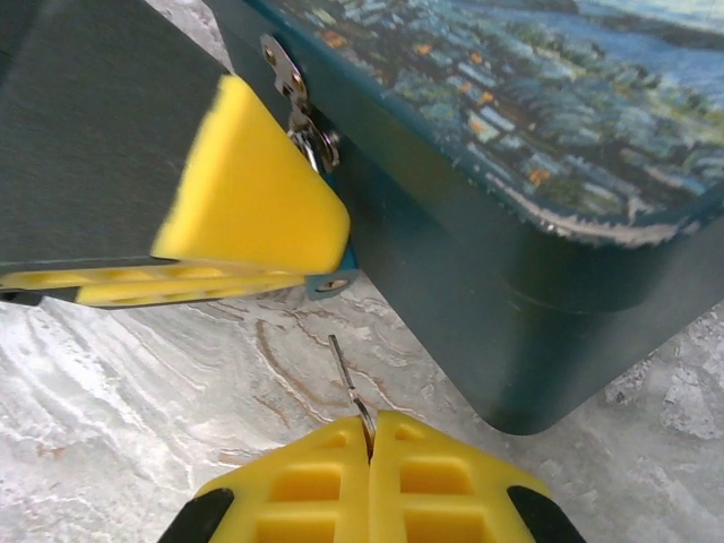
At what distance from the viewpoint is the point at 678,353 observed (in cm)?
13.8

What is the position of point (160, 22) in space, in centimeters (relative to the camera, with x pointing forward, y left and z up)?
(7.6, 3.5, 4.3)

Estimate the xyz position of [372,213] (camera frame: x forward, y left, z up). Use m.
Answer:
(0.118, -0.002, 0.016)

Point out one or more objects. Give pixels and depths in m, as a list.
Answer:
- thin key (348, 379): 0.154 m
- marble table (136, 363): 0.174 m

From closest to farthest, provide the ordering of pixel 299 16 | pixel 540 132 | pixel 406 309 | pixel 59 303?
pixel 540 132
pixel 299 16
pixel 406 309
pixel 59 303

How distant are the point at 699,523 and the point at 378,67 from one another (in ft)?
0.461

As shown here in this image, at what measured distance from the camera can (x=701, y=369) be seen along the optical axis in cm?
13.4

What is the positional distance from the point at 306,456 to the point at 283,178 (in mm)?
50

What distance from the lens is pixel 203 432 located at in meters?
0.155

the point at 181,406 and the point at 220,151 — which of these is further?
the point at 181,406

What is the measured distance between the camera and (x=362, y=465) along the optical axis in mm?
70

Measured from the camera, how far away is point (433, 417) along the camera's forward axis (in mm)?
143

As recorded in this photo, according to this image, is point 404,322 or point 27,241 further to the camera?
point 404,322

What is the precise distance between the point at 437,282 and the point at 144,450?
0.409 feet

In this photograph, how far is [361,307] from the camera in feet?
0.548

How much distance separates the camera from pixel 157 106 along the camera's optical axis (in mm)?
73

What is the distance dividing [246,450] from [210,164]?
0.360 ft

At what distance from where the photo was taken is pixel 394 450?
75 mm
